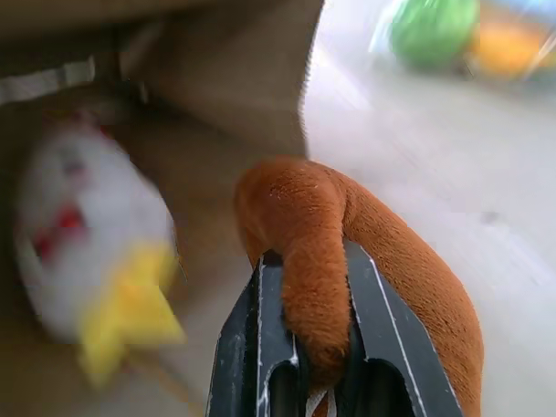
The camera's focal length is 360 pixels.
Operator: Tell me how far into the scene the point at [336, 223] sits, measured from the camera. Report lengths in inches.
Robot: 3.3
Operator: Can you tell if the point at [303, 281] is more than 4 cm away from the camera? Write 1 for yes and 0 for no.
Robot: 1
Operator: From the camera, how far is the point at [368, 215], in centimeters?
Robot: 11.1
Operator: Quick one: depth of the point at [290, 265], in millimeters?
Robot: 71
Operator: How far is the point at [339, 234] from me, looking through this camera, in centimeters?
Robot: 8.1
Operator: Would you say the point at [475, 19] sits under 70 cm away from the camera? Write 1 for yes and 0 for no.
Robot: 1
